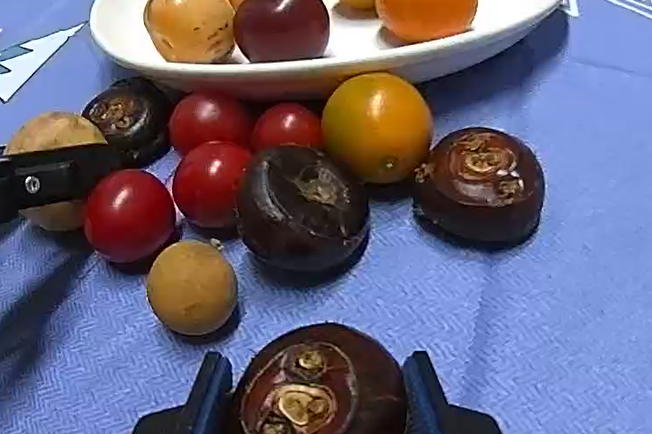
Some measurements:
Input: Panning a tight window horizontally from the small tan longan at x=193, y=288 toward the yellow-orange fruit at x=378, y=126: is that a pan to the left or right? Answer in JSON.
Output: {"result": "right"}
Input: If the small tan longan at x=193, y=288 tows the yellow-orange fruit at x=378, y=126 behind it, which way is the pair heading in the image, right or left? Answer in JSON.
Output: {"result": "left"}
